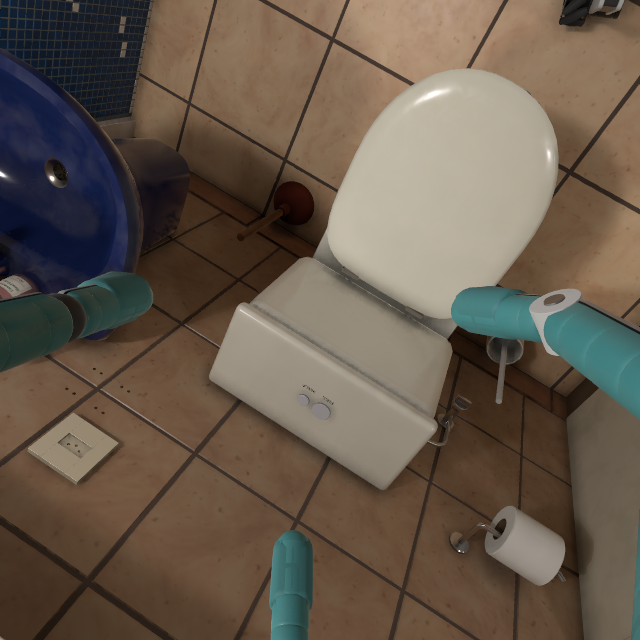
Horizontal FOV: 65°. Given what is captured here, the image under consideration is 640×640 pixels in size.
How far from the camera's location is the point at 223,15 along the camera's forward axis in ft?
4.48

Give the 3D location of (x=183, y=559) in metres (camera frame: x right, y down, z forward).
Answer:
(-0.194, 0.341, 0.717)

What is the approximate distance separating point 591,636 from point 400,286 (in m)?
0.71

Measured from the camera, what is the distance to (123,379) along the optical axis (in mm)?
909

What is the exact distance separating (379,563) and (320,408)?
27.4 cm

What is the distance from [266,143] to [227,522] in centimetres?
109.1

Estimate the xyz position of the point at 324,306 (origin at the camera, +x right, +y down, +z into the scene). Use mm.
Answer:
(9, -27, 990)

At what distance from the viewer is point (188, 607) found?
674 mm

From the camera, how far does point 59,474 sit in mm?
736

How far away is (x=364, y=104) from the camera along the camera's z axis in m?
1.34

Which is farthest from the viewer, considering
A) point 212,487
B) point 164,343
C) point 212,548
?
point 164,343

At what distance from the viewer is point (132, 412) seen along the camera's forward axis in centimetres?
86.7

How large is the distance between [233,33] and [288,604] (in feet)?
4.96

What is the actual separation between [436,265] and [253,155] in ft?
2.55

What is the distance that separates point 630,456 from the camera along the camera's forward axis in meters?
1.06

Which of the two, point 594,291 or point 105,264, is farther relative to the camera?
point 594,291

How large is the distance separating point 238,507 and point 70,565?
249mm

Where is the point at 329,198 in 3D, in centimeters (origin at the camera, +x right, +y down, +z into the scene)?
(2.8, -36.0, 149.1)

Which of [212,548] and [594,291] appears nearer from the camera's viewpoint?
[212,548]

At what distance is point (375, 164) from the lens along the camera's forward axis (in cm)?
95.5

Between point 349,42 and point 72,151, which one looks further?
point 349,42

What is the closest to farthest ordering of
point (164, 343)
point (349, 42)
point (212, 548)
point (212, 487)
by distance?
point (212, 548) < point (212, 487) < point (164, 343) < point (349, 42)

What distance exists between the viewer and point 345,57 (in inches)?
51.32
